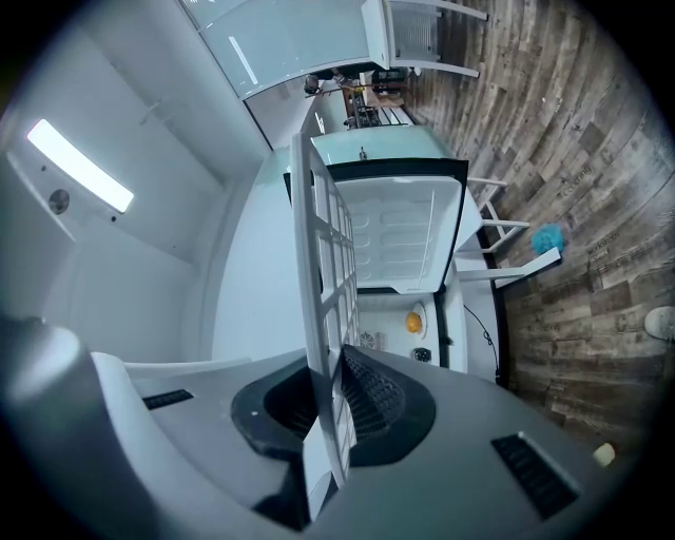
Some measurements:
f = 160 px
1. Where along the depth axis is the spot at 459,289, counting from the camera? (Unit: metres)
Somewhere near 0.455 m.
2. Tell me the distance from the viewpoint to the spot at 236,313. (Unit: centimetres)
It's roughly 132.4 cm from the lens.
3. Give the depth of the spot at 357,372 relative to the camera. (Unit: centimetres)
Depth: 8.3 cm.
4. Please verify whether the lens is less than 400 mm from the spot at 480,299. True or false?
false
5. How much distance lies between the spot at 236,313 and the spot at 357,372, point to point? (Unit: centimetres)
I'd say 161.2 cm.
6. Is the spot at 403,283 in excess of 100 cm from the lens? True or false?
false
